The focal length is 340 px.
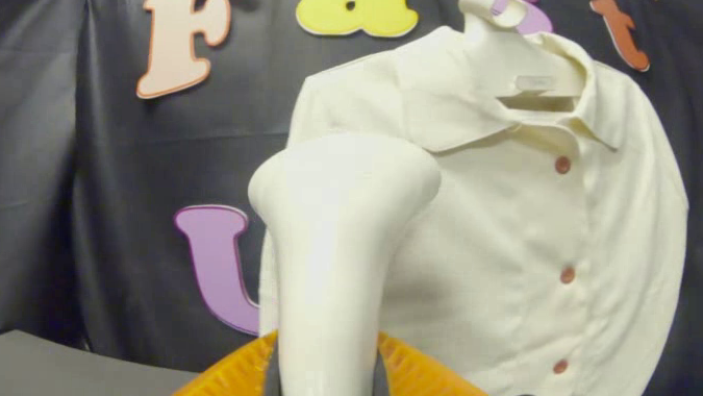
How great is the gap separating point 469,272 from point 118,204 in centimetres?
62.1

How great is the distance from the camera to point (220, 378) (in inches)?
3.70

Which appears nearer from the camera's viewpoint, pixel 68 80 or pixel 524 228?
pixel 524 228

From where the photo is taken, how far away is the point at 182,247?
22.39 inches

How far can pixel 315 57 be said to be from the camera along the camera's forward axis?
557mm

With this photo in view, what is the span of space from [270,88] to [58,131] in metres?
0.436

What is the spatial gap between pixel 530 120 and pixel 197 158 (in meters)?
0.525

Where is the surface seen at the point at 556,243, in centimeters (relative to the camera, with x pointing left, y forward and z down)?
(-15.9, 22.8, 4.0)

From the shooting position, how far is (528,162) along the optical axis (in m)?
0.232

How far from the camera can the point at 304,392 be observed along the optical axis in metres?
0.095

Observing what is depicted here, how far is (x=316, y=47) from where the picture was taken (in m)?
0.557

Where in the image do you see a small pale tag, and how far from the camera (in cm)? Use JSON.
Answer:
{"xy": [535, 82], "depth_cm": 25.3}

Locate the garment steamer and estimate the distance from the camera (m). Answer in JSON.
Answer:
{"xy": [332, 273], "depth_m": 0.118}

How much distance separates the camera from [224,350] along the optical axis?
1.915ft

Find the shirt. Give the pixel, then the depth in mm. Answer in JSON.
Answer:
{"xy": [530, 221], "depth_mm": 229}

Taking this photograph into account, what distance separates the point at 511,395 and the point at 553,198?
0.613 feet

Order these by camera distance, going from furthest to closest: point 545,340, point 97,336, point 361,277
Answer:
point 97,336, point 545,340, point 361,277

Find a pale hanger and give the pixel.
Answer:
(499,23)

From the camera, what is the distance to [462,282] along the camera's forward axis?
22.4cm

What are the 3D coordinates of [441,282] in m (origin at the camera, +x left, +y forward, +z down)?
(-0.062, 0.223, 0.067)

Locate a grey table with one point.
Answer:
[41, 388]

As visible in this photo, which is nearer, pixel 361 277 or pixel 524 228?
pixel 361 277
